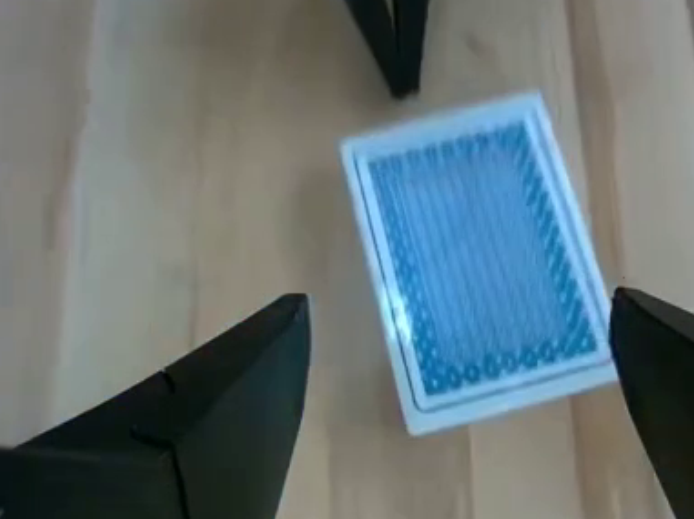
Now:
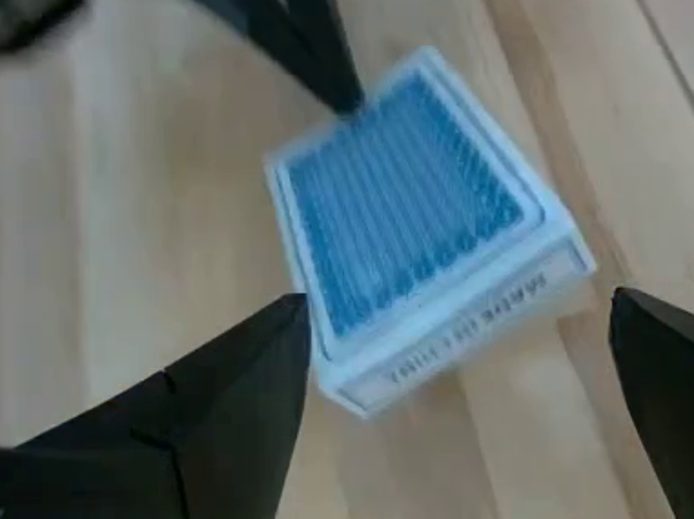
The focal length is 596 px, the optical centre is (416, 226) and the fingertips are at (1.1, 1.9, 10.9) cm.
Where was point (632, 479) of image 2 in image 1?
[592, 492]
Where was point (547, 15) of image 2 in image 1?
[623, 74]
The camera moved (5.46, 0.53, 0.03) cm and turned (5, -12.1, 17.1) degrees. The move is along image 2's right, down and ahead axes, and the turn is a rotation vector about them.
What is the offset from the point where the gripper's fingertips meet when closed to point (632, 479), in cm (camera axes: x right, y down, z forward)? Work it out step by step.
Same point in image 1: (592, 492)
Lens distortion: small
Without the rotation = (592, 492) rotated by (-5, 12.1, -17.1) degrees = (844, 495)
Disparity in x = 844 - 632 = 212 px
Pixels from centre = 844 - 416 = 428 px
Depth = (focal length × move right - pixels from centre × move ahead) / disparity = (596 × 5.46 - 428 × 0.03) / 212 = (3254.16 - 12.84) / 212 = 3241.32 / 212 = 15.3 cm
Right of the camera = (x - centre x) × depth / focal length = (632 - 416) × 15.3 / 596 = 5.5 cm
Down from the camera = (y - centre y) × depth / focal length = (479 - 226) × 15.3 / 596 = 6.5 cm
Offset = (right, down, depth) - fingertips = (5.5, 6.5, 15.3) - (1.1, 1.9, 10.9) = (4.4, 4.6, 4.4) cm
Between the fingers? no
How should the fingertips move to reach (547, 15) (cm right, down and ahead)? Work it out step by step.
Same point in image 1: (623, 74)
Lens distortion: small
Without the rotation = (623, 74) rotated by (-5, 12.1, -17.1) degrees = (716, 39)
Disparity in x = 716 - 547 = 169 px
Pixels from centre = 716 - 416 = 300 px
Depth = (focal length × move right - pixels from centre × move ahead) / disparity = (596 × 5.46 - 300 × 0.03) / 169 = (3254.16 - 9) / 169 = 3245.16 / 169 = 19.2 cm
Right of the camera = (x - centre x) × depth / focal length = (547 - 416) × 19.2 / 596 = 4.2 cm
Down from the camera = (y - centre y) × depth / focal length = (15 - 226) × 19.2 / 596 = -6.8 cm
Offset = (right, down, depth) - fingertips = (4.2, -6.8, 19.2) - (1.1, 1.9, 10.9) = (3.1, -8.7, 8.3) cm
Between the fingers? no
